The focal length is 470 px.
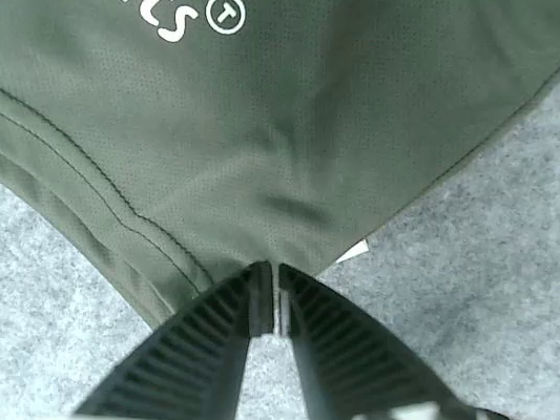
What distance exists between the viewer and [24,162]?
0.570 ft

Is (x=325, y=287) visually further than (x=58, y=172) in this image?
No

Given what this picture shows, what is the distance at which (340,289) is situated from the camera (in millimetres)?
189

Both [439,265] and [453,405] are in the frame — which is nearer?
[453,405]

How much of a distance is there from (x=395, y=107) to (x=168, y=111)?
7.7 cm

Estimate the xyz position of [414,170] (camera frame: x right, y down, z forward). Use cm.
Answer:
(4.8, -1.4, 16.9)

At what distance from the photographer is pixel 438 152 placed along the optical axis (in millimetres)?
166

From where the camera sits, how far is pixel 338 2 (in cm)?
14.8

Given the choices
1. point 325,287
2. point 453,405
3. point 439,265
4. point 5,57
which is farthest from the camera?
point 439,265

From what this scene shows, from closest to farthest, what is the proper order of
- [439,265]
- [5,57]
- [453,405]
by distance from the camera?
1. [453,405]
2. [5,57]
3. [439,265]

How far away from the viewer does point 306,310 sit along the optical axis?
112 mm

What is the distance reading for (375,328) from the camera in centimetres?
10.1

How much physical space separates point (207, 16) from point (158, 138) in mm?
44

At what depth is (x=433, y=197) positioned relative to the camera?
173 mm

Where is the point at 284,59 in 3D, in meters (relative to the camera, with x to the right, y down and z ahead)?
(0.001, -0.049, 0.155)

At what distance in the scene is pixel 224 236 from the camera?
18.1 centimetres

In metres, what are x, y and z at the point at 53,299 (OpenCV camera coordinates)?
(-0.091, 0.036, 0.196)

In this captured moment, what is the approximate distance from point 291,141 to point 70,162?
0.257ft

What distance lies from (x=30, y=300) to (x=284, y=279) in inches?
4.91

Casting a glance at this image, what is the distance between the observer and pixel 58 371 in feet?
0.691

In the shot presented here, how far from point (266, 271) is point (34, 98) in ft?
0.337

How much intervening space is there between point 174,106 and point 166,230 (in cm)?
4.7

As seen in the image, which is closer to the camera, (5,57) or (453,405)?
(453,405)
